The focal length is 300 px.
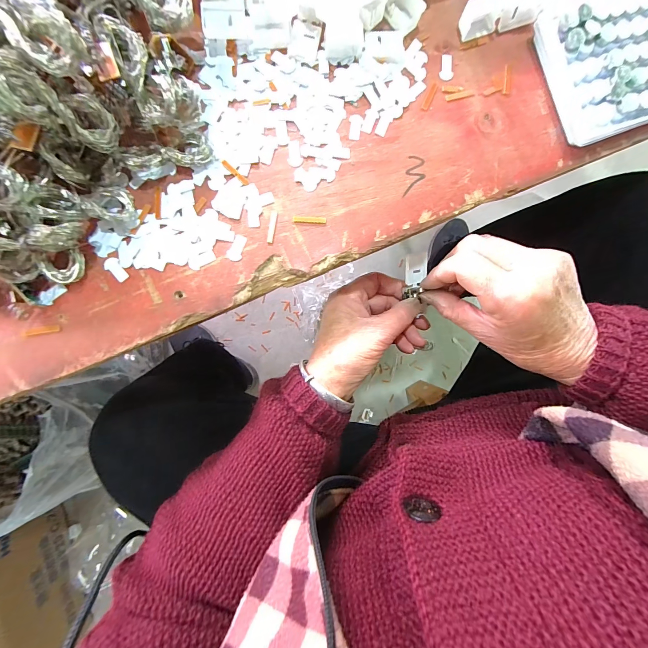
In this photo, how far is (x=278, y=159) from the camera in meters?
0.202

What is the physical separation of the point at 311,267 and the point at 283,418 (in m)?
0.109

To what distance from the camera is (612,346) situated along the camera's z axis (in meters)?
0.200

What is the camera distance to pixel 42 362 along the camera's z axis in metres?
0.187

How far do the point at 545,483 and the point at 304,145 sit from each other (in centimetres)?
25.4

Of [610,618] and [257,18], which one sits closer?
[610,618]

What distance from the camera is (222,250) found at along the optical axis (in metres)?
0.198

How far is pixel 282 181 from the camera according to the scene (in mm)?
203

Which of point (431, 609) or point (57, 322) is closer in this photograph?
point (431, 609)

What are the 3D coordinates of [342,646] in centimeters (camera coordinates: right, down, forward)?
(0.7, 12.2, 11.3)

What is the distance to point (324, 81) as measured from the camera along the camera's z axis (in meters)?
0.206

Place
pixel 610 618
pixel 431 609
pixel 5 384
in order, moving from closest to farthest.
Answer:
pixel 610 618 < pixel 431 609 < pixel 5 384

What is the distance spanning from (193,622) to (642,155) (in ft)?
4.140

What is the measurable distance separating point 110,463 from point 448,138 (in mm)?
376

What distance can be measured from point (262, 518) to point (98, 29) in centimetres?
30.7

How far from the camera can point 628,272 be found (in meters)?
0.359

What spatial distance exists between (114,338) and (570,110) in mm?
347

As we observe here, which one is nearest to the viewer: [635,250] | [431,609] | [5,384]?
[431,609]

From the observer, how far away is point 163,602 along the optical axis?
0.196 meters

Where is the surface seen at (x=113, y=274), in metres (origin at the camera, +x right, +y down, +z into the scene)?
(-0.136, -0.032, 0.193)

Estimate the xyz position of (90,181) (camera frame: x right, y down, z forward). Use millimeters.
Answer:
(-143, -87, 183)

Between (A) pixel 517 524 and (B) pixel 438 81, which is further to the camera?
(B) pixel 438 81

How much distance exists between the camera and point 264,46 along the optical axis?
0.202 meters
